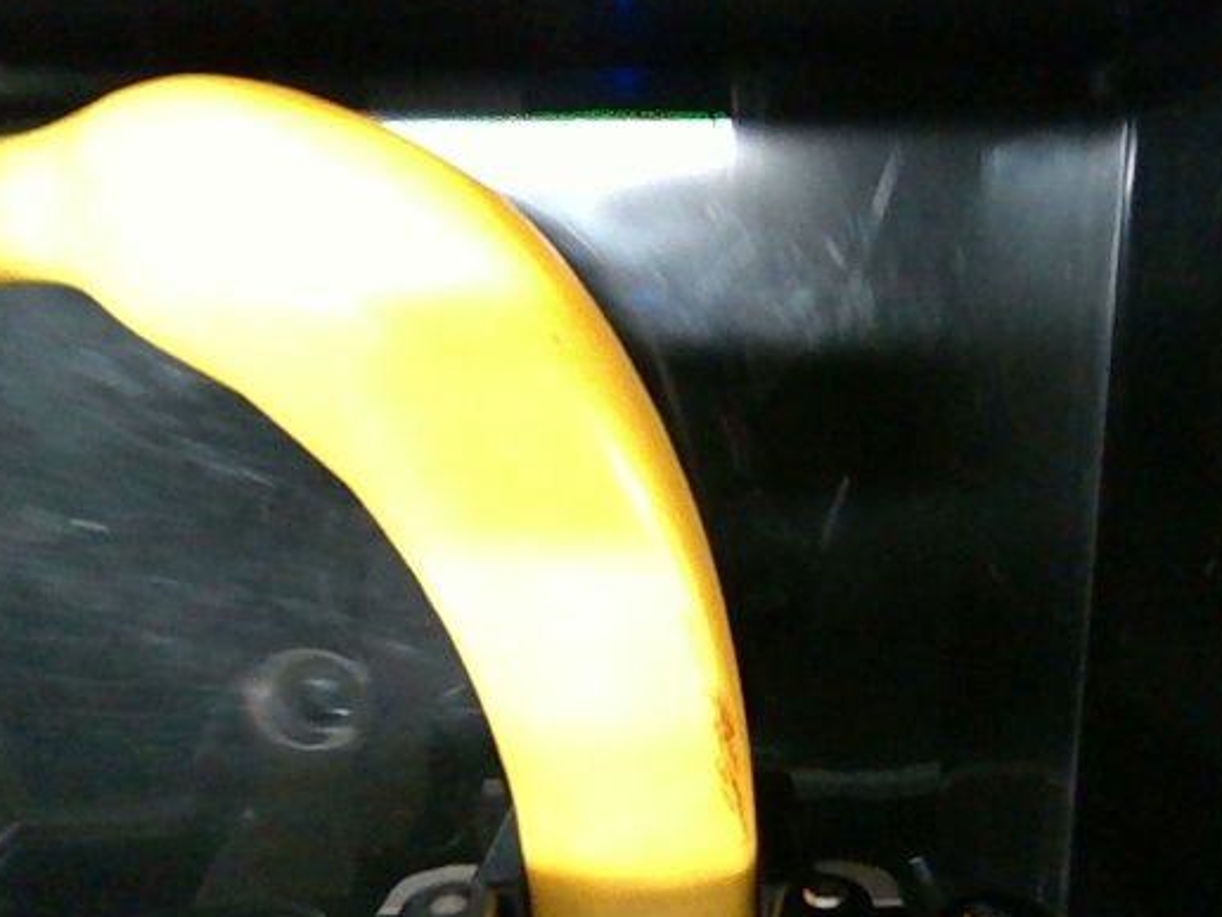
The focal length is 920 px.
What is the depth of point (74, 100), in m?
0.144
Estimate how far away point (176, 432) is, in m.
0.160
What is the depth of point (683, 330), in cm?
16.1
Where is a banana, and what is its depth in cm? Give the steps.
Pixel: (522, 541)
Edge pixels: (116, 94), (754, 906)
Apparent size = sqrt((754 - 116)^2 + (906 - 94)^2) = 1033 px
Real size: about 11.5 cm
Distance = focal length * real size / apparent size = 920 * 11.5 / 1033 = 10.2 cm
